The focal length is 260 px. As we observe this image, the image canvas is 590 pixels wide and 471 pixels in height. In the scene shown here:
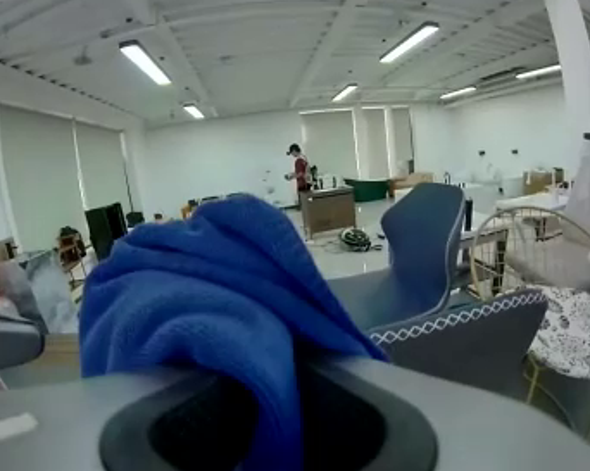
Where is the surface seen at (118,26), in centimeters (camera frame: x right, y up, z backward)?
(-170.3, 203.4, -177.4)

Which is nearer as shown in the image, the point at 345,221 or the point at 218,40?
the point at 218,40

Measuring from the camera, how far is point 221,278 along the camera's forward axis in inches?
3.69

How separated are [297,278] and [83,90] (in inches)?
193.05

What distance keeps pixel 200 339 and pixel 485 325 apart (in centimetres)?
25.2

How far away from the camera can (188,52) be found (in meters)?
2.737

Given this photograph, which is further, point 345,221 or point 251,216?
point 345,221

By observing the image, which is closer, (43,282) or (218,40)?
(43,282)

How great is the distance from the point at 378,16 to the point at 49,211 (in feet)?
16.410

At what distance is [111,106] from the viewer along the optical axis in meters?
4.011

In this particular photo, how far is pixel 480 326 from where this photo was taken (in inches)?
8.28

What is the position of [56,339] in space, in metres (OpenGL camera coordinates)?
(-2.006, -0.918, -1.646)

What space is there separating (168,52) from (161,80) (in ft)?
1.195

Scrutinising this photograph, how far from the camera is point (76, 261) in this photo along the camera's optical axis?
2.860 m

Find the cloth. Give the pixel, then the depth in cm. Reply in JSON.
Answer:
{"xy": [202, 283], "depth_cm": 9.1}

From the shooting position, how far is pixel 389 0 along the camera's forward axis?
6.778ft

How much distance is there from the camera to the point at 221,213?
98 millimetres

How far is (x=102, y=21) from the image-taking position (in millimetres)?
1605

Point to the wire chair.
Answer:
(533, 259)
